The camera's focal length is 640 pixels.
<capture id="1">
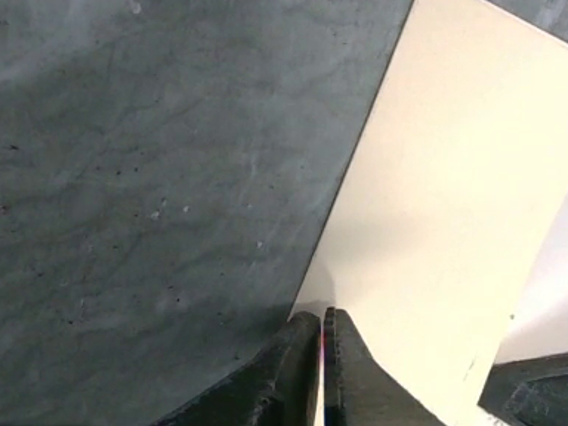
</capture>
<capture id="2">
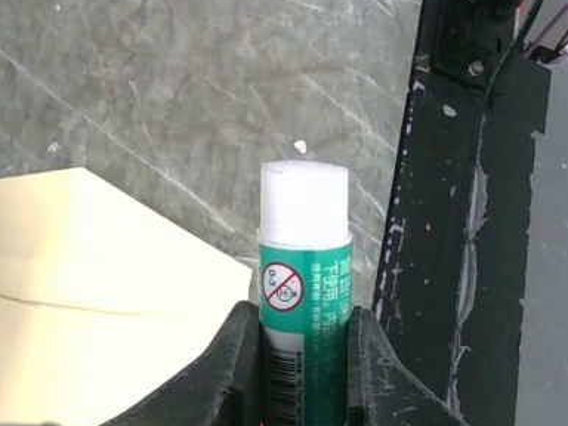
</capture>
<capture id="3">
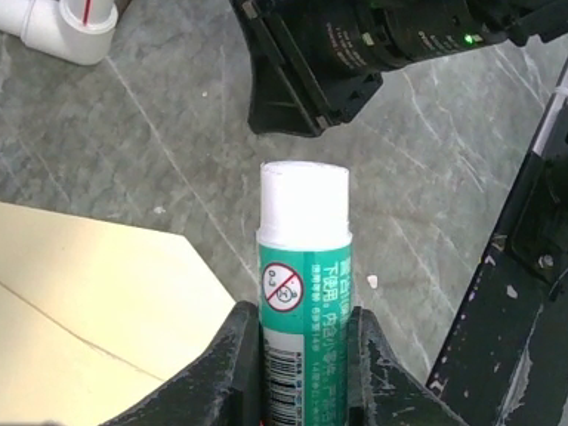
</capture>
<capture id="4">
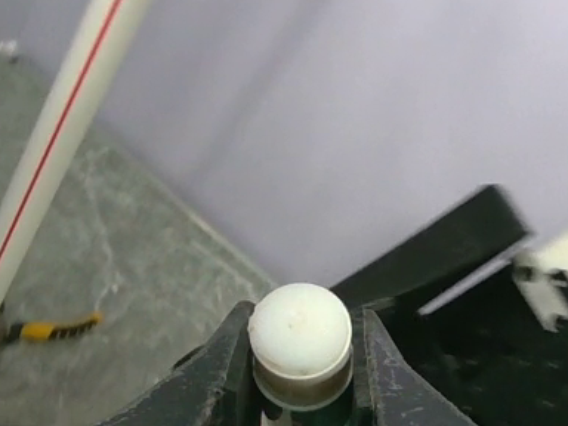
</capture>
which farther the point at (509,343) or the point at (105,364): the point at (105,364)
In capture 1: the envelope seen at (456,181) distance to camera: 154 mm
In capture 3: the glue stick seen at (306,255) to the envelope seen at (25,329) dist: 291 mm
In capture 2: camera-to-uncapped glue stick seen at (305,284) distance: 123 mm
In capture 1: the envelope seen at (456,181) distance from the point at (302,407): 69 mm
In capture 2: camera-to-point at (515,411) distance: 435 mm
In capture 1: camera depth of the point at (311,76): 117 mm
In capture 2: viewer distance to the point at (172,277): 398 mm
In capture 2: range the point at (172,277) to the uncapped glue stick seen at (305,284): 286 mm
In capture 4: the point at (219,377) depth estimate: 99 mm
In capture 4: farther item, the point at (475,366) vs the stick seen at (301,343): the point at (475,366)
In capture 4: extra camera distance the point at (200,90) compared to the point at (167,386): 801 mm
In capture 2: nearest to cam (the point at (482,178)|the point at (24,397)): the point at (24,397)
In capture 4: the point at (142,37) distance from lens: 902 mm
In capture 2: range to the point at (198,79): 449 mm
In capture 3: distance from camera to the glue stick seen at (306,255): 123 mm
